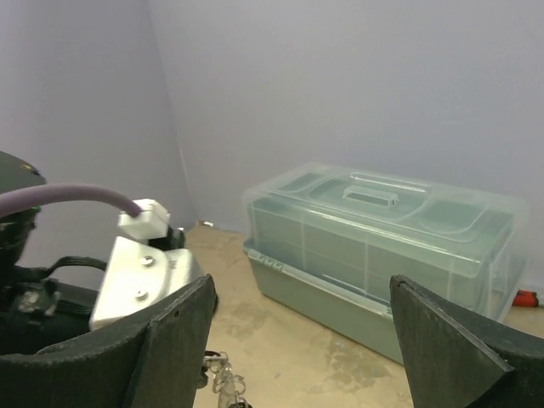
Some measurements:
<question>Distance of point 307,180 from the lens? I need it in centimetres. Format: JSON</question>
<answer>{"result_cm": 65.0}</answer>
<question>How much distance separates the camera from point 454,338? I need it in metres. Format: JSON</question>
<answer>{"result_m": 0.081}</answer>
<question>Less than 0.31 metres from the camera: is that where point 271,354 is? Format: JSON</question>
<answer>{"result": false}</answer>
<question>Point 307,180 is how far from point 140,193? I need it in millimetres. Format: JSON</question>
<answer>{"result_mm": 464}</answer>
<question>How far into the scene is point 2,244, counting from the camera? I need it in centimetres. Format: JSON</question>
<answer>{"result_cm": 19.4}</answer>
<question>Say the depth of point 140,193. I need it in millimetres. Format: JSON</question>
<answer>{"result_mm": 921}</answer>
